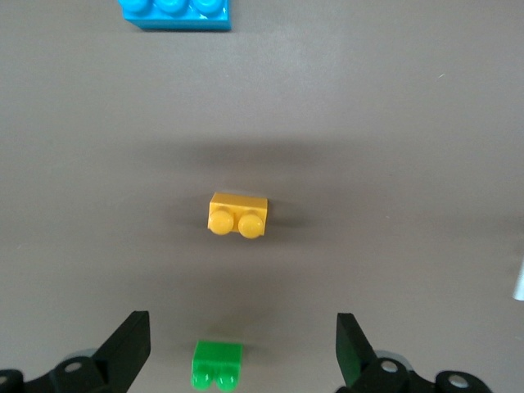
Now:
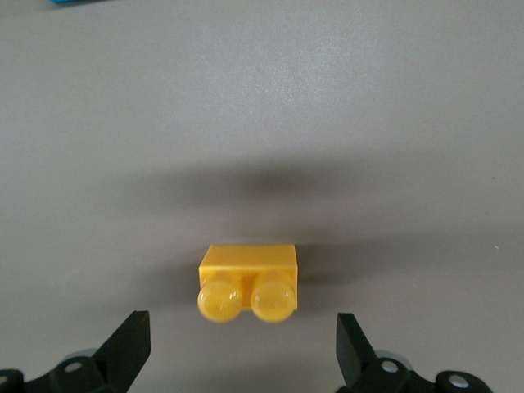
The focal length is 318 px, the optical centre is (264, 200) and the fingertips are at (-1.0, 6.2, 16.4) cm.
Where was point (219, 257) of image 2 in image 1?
[221, 199]
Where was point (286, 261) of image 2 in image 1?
[261, 206]
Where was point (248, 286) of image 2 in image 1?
[237, 217]
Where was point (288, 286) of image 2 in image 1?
[260, 219]
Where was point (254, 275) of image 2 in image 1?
[241, 212]
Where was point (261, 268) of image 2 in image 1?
[246, 208]
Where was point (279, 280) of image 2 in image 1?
[256, 215]
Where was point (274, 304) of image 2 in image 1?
[251, 228]
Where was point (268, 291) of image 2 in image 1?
[249, 221]
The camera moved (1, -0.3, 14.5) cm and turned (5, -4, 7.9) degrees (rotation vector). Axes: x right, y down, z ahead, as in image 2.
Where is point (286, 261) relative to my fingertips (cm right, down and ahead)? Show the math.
Match in image 1: (261, 206)
Lens distortion: small
Corrected for the turn = (261, 206) rotated by (-5, 4, -7.9) degrees = (286, 233)
Parallax in y = 233 - 261 = -28 px
Pixels from centre = 233 - 200 = 33 px
Depth = (focal length * move down - pixels from centre * move ahead) / parallax = (318 * (-0.3) - 33 * 14.5) / (-28) = (-95.4 - 478.5) / (-28) = -573.9 / (-28) = 20.5 cm
Right of the camera = (x - centre x) * depth / focal length = (286 - 264) * 20.5 / 318 = 1.4 cm
Down from the camera = (y - centre y) * depth / focal length = (261 - 200) * 20.5 / 318 = 3.9 cm
From the fingertips = (right, down, depth) - fingertips = (1.4, 3.9, 20.5) - (-1.0, 6.2, 16.4) = (2.4, -2.3, 4.1) cm
Between the fingers? no
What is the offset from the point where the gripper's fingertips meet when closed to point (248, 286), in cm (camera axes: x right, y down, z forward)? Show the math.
Match in image 1: (237, 217)
Lens distortion: small
Corrected for the turn = (237, 217) rotated by (-5, 4, -7.9) degrees = (264, 247)
Parallax in y = 247 - 286 = -39 px
Pixels from centre = 247 - 200 = 47 px
Depth = (focal length * move down - pixels from centre * move ahead) / parallax = (318 * (-0.3) - 47 * 14.5) / (-39) = (-95.4 - 681.5) / (-39) = -776.9 / (-39) = 19.9 cm
Right of the camera = (x - centre x) * depth / focal length = (248 - 264) * 19.9 / 318 = -1.0 cm
Down from the camera = (y - centre y) * depth / focal length = (286 - 200) * 19.9 / 318 = 5.4 cm
From the fingertips = (right, down, depth) - fingertips = (-1.0, 5.4, 19.9) - (-1.0, 6.2, 16.4) = (0.0, -0.8, 3.5) cm
Between the fingers? no
